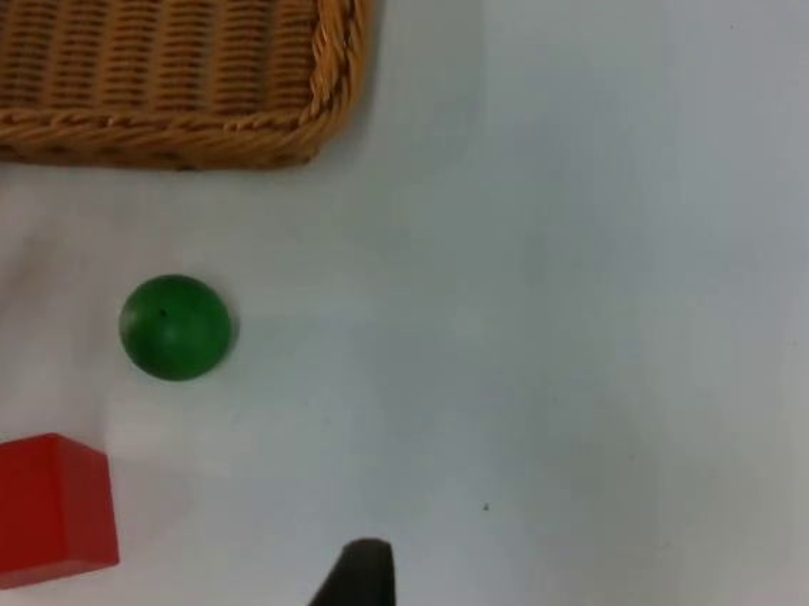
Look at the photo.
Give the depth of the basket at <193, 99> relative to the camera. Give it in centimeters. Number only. 41.0
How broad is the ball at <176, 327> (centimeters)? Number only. 4.4
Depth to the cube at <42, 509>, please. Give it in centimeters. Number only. 31.8
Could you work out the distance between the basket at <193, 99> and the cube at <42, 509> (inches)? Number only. 8.0
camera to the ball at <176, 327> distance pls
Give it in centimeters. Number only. 35.0
